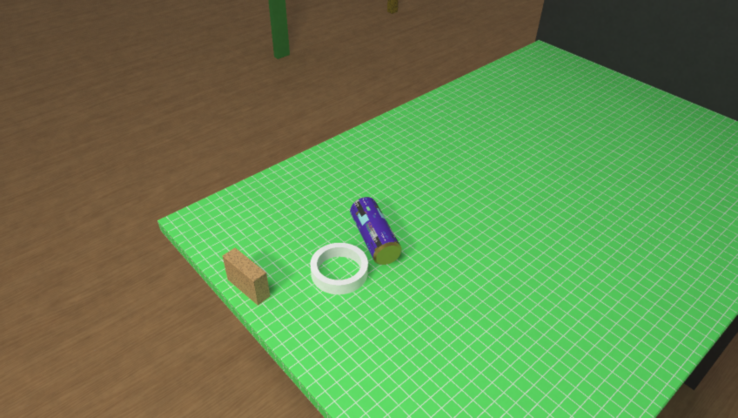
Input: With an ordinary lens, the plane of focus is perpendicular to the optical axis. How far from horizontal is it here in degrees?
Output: 48
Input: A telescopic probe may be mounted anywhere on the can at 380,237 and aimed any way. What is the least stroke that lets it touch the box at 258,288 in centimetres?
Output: 18.3
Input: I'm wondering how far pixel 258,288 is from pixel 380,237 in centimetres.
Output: 22.3
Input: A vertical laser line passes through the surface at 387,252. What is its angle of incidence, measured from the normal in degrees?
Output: 90
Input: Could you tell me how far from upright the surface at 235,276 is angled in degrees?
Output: 0
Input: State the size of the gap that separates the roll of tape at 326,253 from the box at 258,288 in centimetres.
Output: 7.6
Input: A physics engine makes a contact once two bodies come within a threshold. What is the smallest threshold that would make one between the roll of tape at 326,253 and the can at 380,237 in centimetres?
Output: 1.0
